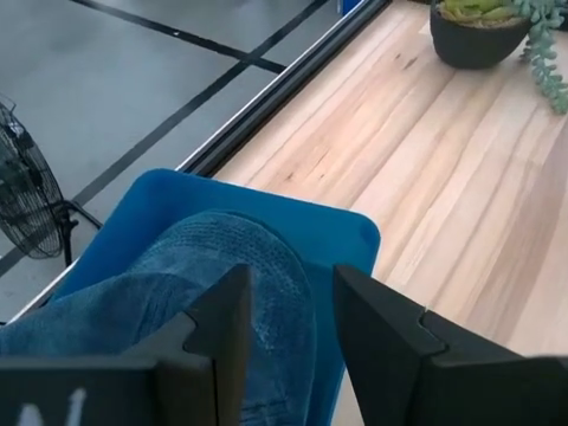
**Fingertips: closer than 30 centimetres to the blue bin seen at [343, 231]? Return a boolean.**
true

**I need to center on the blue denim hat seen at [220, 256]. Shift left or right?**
For the blue denim hat seen at [220, 256], it's left.

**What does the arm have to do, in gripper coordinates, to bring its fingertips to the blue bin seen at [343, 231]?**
In the gripper's own frame, the offset from the fingertips to the blue bin seen at [343, 231] is 4.7 centimetres right, 4.3 centimetres down and 14.5 centimetres forward.

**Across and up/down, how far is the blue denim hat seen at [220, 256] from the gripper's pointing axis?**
To line the gripper up with the blue denim hat seen at [220, 256] in its own frame, it should move 3.5 centimetres left and 5.2 centimetres down.

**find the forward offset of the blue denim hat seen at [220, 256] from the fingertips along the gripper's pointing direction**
Estimated 12.5 centimetres.

